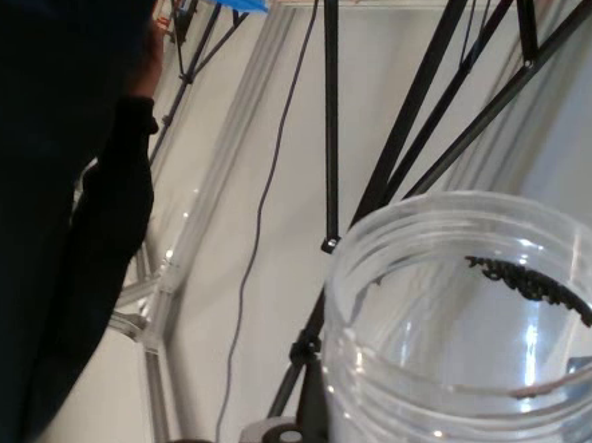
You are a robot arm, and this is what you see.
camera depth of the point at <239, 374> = 206 cm
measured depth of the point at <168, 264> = 301 cm
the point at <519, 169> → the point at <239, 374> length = 115 cm
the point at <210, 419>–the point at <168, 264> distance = 98 cm
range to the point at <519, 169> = 111 cm
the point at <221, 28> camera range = 350 cm
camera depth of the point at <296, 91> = 239 cm
